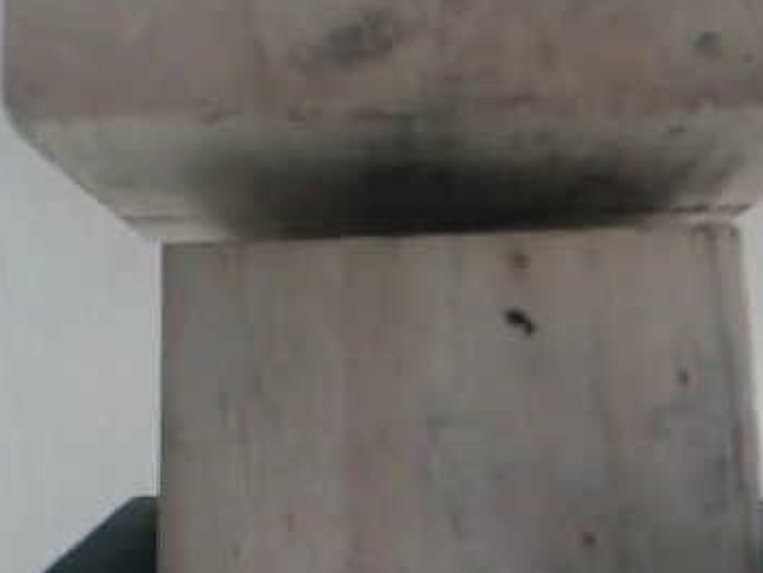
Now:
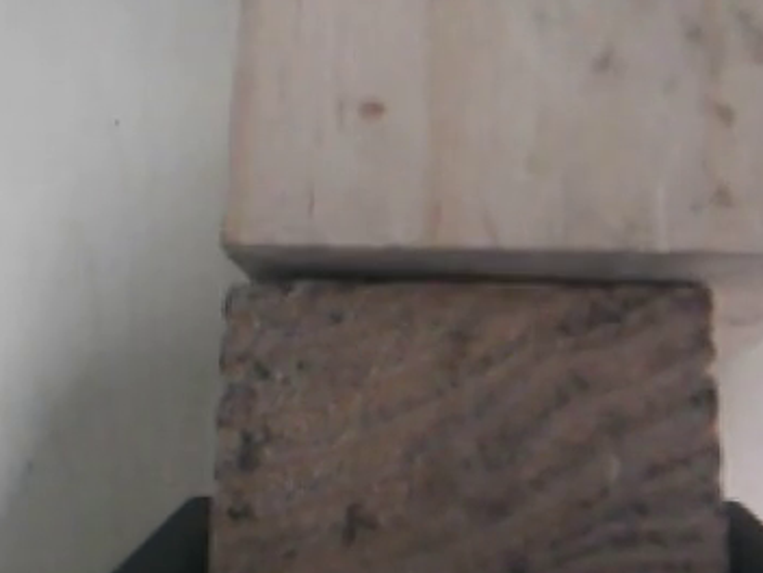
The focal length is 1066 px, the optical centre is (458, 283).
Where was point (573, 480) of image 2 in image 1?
out of view
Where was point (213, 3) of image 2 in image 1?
[83, 258]
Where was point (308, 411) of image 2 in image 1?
out of view
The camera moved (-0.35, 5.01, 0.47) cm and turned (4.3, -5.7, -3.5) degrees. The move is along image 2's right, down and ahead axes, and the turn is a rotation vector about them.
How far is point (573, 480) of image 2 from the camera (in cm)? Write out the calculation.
In image 1: out of view, so can't triangulate
Depth ≈ 9.4 cm
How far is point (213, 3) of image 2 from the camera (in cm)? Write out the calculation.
In image 1: (83, 258)
Lens distortion: small
Corrected for the turn = (83, 258) rotated by (-4.3, 5.7, 3.5) degrees = (198, 319)
Shift in y = 319 − 3 = 316 px
Pixels from centre = 319 − 283 = 36 px
Depth = (focal length × move down − pixels from centre × move ahead) / shift = (1066 × 5.01 − 36 × 0.47) / 316 = (5340.66 − 16.92) / 316 = 5323.74 / 316 = 16.8 cm
